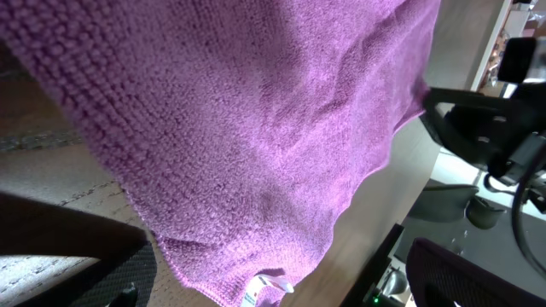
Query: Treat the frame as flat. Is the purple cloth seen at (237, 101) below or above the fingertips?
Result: The purple cloth seen at (237, 101) appears above the fingertips in the frame.
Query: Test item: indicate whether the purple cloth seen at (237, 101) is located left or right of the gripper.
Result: It's left for the purple cloth seen at (237, 101).
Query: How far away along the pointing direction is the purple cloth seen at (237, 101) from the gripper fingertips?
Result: Something like 22 millimetres.
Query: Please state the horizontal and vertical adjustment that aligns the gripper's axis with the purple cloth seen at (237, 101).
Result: Shift 12 millimetres to the left and 47 millimetres up.
